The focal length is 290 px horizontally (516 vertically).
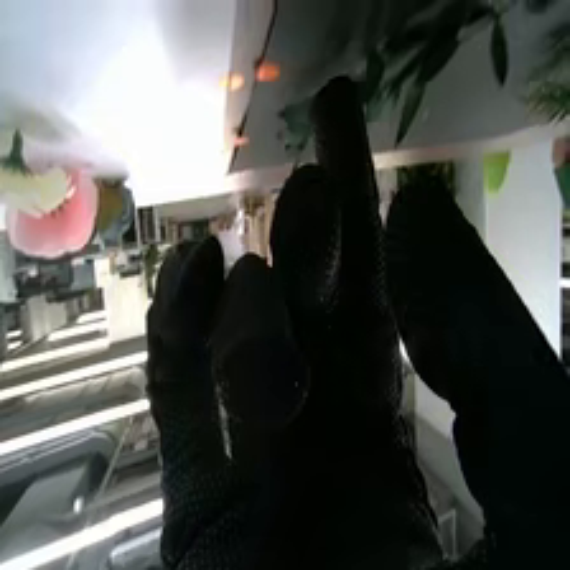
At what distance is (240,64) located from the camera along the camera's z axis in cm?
13.6

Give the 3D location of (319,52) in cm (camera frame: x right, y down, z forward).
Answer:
(1.5, -6.1, 13.6)

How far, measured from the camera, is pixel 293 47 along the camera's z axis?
0.430 feet

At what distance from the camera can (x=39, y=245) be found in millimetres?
193

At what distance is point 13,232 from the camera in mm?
188

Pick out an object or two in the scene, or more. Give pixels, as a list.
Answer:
- cream bloom [36, 189]

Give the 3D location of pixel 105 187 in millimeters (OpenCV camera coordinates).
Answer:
(-160, -47, 251)

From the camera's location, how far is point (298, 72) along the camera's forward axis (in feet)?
0.497

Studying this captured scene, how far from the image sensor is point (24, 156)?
17.2 cm

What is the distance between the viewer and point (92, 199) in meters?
0.220

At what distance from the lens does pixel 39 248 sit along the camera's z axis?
19.3cm
